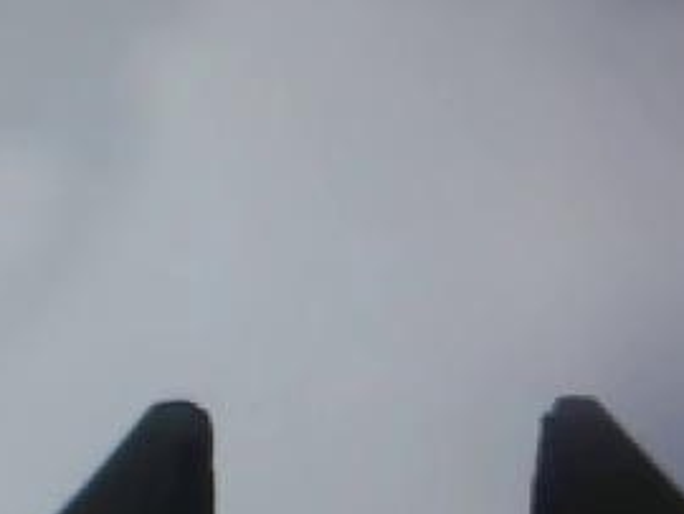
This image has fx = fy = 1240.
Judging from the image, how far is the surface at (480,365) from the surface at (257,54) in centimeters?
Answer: 8.6 centimetres.
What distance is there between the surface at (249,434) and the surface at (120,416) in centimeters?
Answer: 2.8 centimetres.
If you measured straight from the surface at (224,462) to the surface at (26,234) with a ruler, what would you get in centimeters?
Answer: 6.6 centimetres.
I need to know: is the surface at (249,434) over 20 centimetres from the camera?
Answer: Yep.
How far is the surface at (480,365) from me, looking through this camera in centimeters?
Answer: 28.3 centimetres.
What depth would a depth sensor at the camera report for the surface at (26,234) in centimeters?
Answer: 26.4 centimetres.
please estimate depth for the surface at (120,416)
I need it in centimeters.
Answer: 27.4 centimetres.
